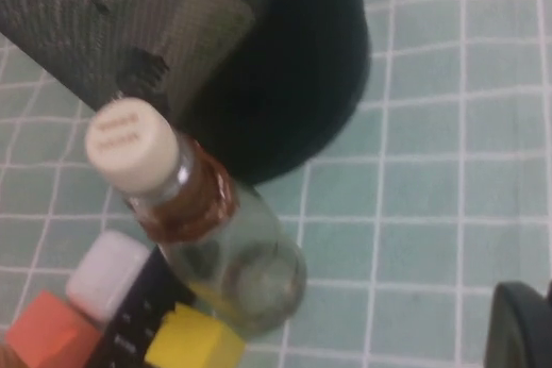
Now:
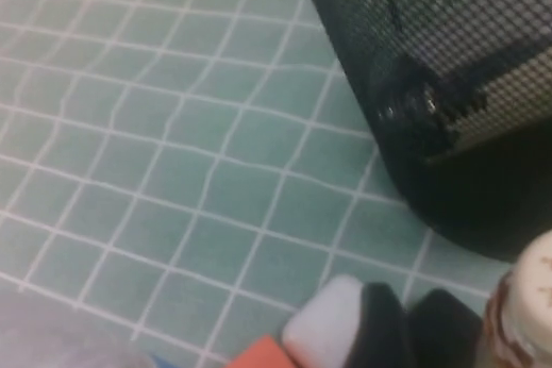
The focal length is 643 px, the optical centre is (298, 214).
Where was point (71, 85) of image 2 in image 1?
out of view
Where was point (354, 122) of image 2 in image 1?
hidden
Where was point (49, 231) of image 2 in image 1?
out of view
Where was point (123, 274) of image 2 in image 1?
out of view
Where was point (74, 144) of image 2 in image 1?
out of view
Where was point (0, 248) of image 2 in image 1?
out of view
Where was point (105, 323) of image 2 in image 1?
out of view
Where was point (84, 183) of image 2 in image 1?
out of view
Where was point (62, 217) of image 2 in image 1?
out of view
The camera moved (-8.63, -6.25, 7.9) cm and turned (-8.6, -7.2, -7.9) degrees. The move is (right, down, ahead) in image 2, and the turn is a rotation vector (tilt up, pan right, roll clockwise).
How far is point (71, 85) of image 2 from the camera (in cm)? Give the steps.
Same point in image 1: out of view, so can't triangulate
Estimated depth ≈ 58.1 cm
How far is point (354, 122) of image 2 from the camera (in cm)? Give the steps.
Same point in image 1: hidden, so can't triangulate
Estimated depth ≈ 46.8 cm
